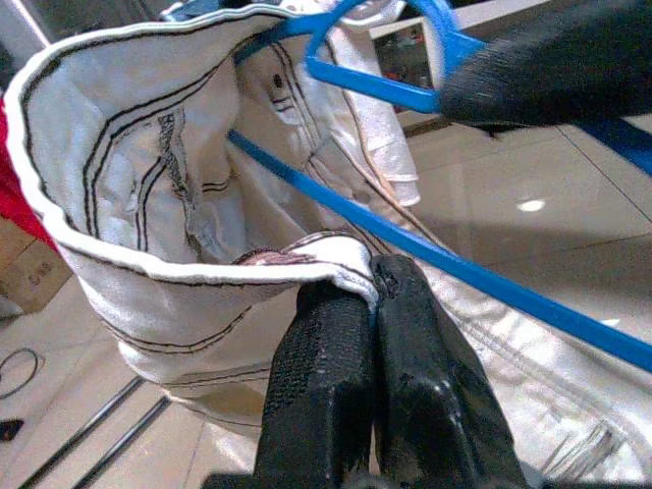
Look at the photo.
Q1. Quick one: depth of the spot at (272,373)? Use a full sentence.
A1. The depth of the spot at (272,373) is 6.4 cm.

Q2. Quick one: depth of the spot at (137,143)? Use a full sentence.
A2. The depth of the spot at (137,143) is 13.7 cm.

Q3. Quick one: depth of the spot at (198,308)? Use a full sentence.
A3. The depth of the spot at (198,308) is 7.7 cm.

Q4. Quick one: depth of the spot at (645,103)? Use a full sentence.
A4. The depth of the spot at (645,103) is 9.7 cm.

